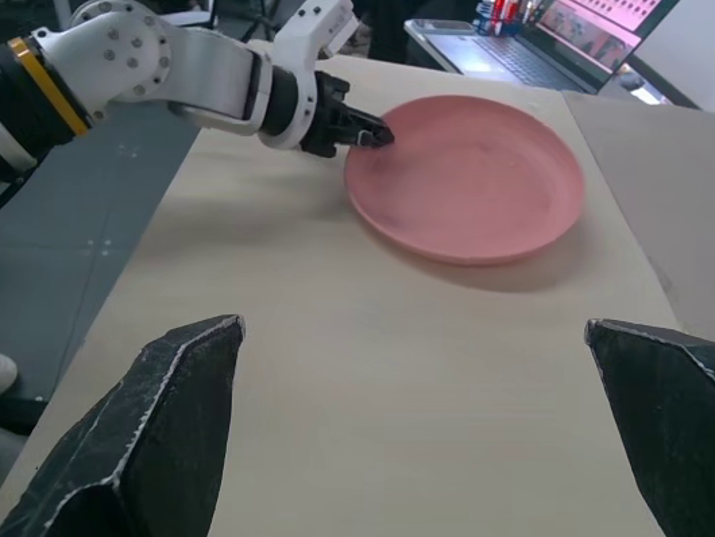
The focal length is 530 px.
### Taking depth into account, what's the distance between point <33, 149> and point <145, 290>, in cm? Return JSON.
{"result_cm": 10.2}

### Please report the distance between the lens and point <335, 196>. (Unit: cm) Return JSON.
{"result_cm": 42.9}

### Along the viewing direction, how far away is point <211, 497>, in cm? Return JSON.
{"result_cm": 8.0}

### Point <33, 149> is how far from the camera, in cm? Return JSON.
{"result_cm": 31.3}

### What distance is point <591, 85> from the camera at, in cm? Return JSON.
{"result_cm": 107.1}

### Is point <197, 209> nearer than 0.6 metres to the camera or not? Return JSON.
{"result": true}

